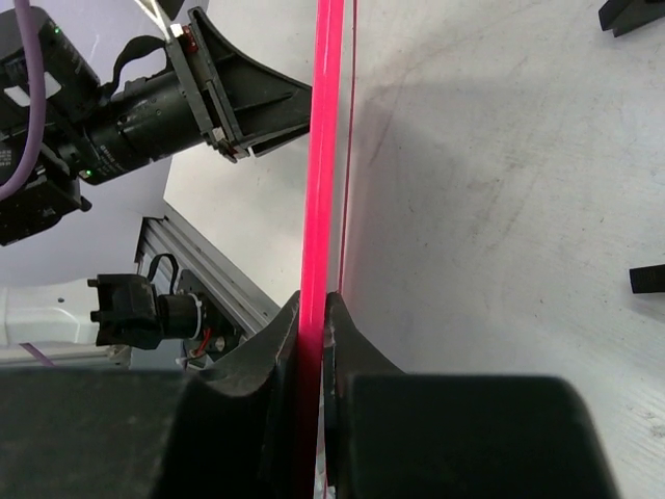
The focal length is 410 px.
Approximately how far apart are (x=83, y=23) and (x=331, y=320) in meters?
0.739

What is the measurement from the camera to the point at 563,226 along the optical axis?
0.813 ft

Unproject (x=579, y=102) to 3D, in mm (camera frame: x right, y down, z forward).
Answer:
(151, -94, 247)

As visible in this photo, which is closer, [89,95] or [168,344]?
[89,95]

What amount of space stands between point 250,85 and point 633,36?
0.243m

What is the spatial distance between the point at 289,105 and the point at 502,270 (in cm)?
19.6

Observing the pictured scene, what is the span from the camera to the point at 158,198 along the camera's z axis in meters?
0.803

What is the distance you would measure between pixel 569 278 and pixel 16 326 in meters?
0.514

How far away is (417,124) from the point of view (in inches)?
13.26

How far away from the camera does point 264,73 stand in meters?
0.302

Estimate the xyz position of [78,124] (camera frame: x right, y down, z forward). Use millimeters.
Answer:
(-184, -95, 290)

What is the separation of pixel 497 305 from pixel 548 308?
33 millimetres

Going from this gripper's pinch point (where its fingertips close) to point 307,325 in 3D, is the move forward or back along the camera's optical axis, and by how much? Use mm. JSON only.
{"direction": "back", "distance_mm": 50}

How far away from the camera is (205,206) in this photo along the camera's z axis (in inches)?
24.46

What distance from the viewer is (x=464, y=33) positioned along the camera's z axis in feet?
1.016

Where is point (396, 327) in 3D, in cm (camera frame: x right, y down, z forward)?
(5.2, 6.0, 33.6)

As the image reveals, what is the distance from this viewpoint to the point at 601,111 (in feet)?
0.780

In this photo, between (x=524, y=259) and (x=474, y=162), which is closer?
(x=524, y=259)

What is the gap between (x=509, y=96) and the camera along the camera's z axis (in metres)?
0.280

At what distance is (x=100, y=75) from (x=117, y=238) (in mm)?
291

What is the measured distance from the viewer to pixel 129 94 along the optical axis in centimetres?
30.0

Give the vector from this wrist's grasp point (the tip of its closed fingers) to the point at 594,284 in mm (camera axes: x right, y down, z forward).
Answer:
(158, 0, 83)

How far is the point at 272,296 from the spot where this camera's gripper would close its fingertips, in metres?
0.326

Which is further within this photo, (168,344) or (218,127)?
(168,344)

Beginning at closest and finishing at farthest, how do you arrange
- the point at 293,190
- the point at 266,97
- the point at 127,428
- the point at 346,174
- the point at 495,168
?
the point at 127,428
the point at 495,168
the point at 266,97
the point at 346,174
the point at 293,190

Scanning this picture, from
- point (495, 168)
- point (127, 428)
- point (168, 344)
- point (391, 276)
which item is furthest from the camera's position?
point (168, 344)

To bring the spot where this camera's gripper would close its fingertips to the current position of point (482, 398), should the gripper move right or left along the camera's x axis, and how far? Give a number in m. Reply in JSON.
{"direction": "right", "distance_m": 0.019}
